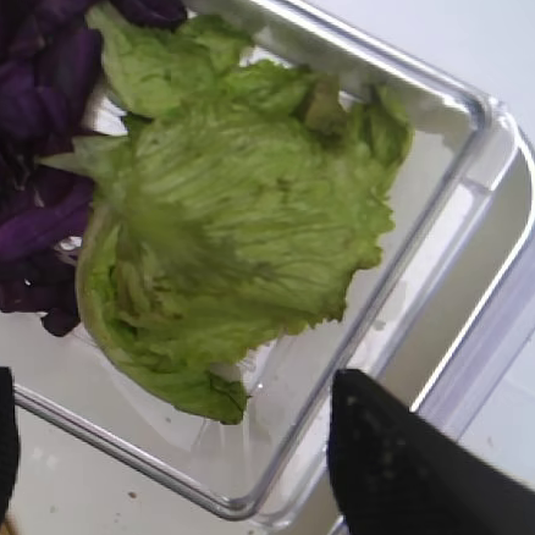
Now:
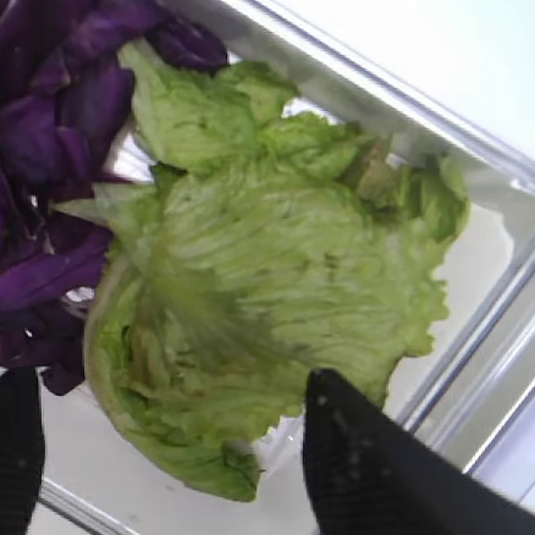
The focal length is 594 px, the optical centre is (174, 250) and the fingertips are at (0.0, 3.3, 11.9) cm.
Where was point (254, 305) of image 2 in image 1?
[218, 230]
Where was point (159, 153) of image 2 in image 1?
[129, 104]
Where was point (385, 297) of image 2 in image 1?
[335, 214]
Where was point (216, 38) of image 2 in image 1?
out of view
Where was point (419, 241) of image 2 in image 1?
[363, 163]
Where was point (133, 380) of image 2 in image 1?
[119, 310]
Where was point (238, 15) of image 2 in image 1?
out of view
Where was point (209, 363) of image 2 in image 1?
[182, 286]
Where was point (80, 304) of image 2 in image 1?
[71, 252]
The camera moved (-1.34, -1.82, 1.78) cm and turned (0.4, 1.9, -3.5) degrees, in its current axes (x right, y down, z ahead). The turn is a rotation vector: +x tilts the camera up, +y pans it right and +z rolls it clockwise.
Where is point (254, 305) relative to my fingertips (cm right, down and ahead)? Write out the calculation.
In image 1: (218, 230)
Lens distortion: small
With the camera's turn undone = (218, 230) rotated by (-0.4, -1.9, 3.5) degrees = (199, 236)
Shift in y = 236 - 305 = -69 px
Pixels from centre = 236 - 250 = -14 px
Depth = (focal length * move down - pixels from centre * move ahead) / shift = (594 * (-1.82) - (-14) * 1.78) / (-69) = (-1081.08 - (-24.92)) / (-69) = -1056.16 / (-69) = 15.3 cm
Right of the camera = (x - centre x) * depth / focal length = (254 - 174) * 15.3 / 594 = 2.1 cm
Down from the camera = (y - centre y) * depth / focal length = (305 - 250) * 15.3 / 594 = 1.4 cm
Offset = (right, down, depth) - fingertips = (2.1, 1.4, 15.3) - (0.0, 3.3, 11.9) = (2.1, -1.9, 3.4) cm
Between the fingers? no
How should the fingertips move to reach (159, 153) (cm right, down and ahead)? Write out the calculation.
In image 1: (129, 104)
Lens distortion: small
With the camera's turn undone = (129, 104) rotated by (-0.4, -1.9, 3.5) degrees = (118, 105)
Shift in y = 105 - 153 = -48 px
Pixels from centre = 105 - 250 = -145 px
Depth = (focal length * move down - pixels from centre * move ahead) / shift = (594 * (-1.82) - (-145) * 1.78) / (-48) = (-1081.08 - (-258.1)) / (-48) = -822.98 / (-48) = 17.1 cm
Right of the camera = (x - centre x) * depth / focal length = (159 - 174) * 17.1 / 594 = -0.4 cm
Down from the camera = (y - centre y) * depth / focal length = (153 - 250) * 17.1 / 594 = -2.8 cm
Offset = (right, down, depth) - fingertips = (-0.4, -2.8, 17.1) - (0.0, 3.3, 11.9) = (-0.4, -6.1, 5.2) cm
Between the fingers? no
